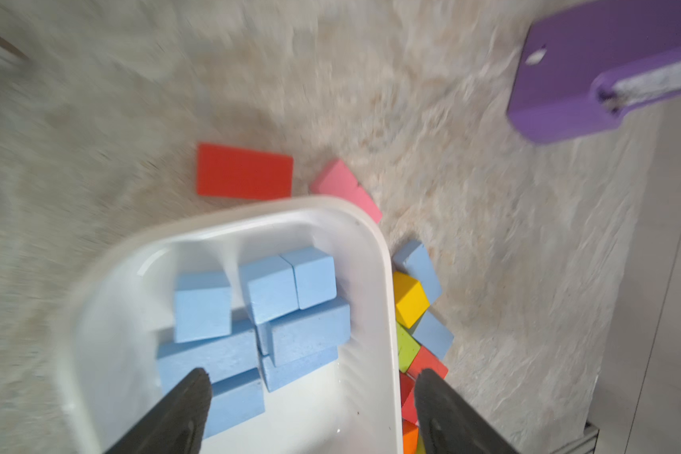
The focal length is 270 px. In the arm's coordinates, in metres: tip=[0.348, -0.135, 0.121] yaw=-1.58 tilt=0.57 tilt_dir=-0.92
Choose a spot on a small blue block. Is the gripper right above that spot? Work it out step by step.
Small blue block: pixel (267, 280)
Going straight down, the gripper lands at: (258, 301)
Error right in the image ≈ 0.007 m
Error up in the image ≈ 0.011 m
Image right, in the arm's axes = (cos(yaw), sin(yaw)) = (cos(-1.58), sin(-1.58)) = (-0.009, -1.000)
Image up, in the arm's axes = (-sin(yaw), cos(yaw)) = (1.000, -0.009)
Move = error right × image right + error up × image up = 0.007 × (-0.009, -1.000) + 0.011 × (1.000, -0.009) = (0.011, -0.007) m
Goal = tip + move = (0.348, -0.135) + (0.011, -0.007) = (0.359, -0.142) m
Length of the move = √(0.011² + (-0.007)²) = 0.013 m
Lined up (within 0.02 m)? 0.013 < 0.02, so yes
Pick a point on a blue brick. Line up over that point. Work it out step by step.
Blue brick: pixel (411, 258)
Going straight down, the gripper lands at: (258, 301)
Error right in the image ≈ 0.140 m
Error up in the image ≈ 0.005 m
Image right, in the arm's axes = (cos(yaw), sin(yaw)) = (cos(-1.58), sin(-1.58)) = (-0.009, -1.000)
Image up, in the arm's axes = (-sin(yaw), cos(yaw)) = (1.000, -0.009)
Move = error right × image right + error up × image up = 0.140 × (-0.009, -1.000) + 0.005 × (1.000, -0.009) = (0.004, -0.140) m
Goal = tip + move = (0.348, -0.135) + (0.004, -0.140) = (0.352, -0.275) m
Length of the move = √(0.004² + (-0.140)²) = 0.140 m
Already lined up (within 0.02 m)? 0.140 ≥ 0.02, so no
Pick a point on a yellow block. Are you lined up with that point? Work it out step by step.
Yellow block: pixel (411, 301)
Going straight down, the gripper lands at: (258, 301)
Error right in the image ≈ 0.131 m
Error up in the image ≈ -0.026 m
Image right, in the arm's axes = (cos(yaw), sin(yaw)) = (cos(-1.58), sin(-1.58)) = (-0.009, -1.000)
Image up, in the arm's axes = (-sin(yaw), cos(yaw)) = (1.000, -0.009)
Move = error right × image right + error up × image up = 0.131 × (-0.009, -1.000) + (-0.026) × (1.000, -0.009) = (-0.027, -0.131) m
Goal = tip + move = (0.348, -0.135) + (-0.027, -0.131) = (0.321, -0.266) m
Length of the move = √((-0.027)² + (-0.131)²) = 0.134 m
Lined up (within 0.02 m)? 0.134 ≥ 0.02, so no
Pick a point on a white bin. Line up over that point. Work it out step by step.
White bin: pixel (334, 411)
Going straight down, the gripper lands at: (258, 301)
Error right in the image ≈ 0.074 m
Error up in the image ≈ -0.122 m
Image right, in the arm's axes = (cos(yaw), sin(yaw)) = (cos(-1.58), sin(-1.58)) = (-0.009, -1.000)
Image up, in the arm's axes = (-sin(yaw), cos(yaw)) = (1.000, -0.009)
Move = error right × image right + error up × image up = 0.074 × (-0.009, -1.000) + (-0.122) × (1.000, -0.009) = (-0.123, -0.073) m
Goal = tip + move = (0.348, -0.135) + (-0.123, -0.073) = (0.225, -0.208) m
Length of the move = √((-0.123)² + (-0.073)²) = 0.143 m
Already lined up (within 0.02 m)? 0.143 ≥ 0.02, so no
